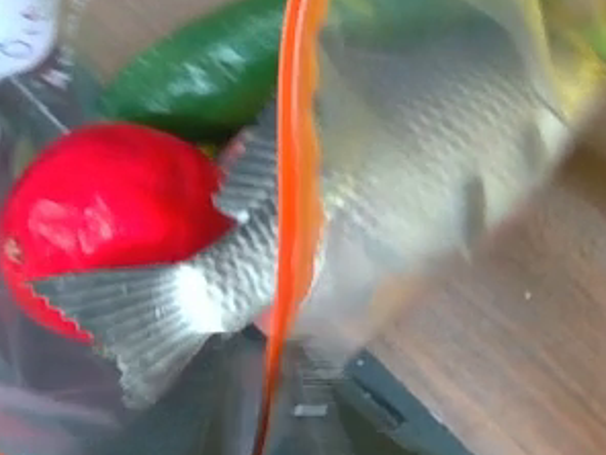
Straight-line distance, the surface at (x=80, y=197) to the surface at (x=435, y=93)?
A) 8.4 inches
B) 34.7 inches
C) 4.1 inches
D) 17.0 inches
C
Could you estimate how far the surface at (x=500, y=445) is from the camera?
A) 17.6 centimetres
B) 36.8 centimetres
B
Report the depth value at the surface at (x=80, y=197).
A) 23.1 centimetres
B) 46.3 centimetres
A
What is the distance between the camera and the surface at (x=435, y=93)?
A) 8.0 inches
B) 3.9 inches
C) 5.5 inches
A
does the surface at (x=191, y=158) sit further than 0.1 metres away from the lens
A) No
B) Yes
B
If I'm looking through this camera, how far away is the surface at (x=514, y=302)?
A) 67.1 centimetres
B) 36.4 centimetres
B
